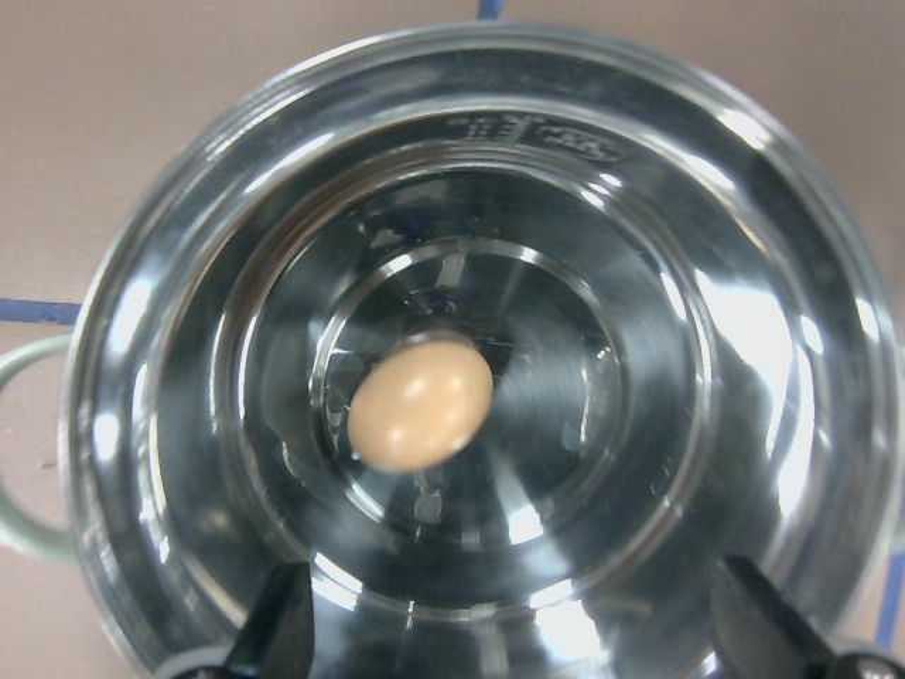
Operator: you need to point at the tan egg - up or down in your camera picture?
Robot: up
Operator: Forward gap along the approach axis between gripper tips and the tan egg?
Robot: 7.8 centimetres
Operator: What side-to-side motion aligns the claw with the tan egg?
Robot: 2.6 centimetres to the left
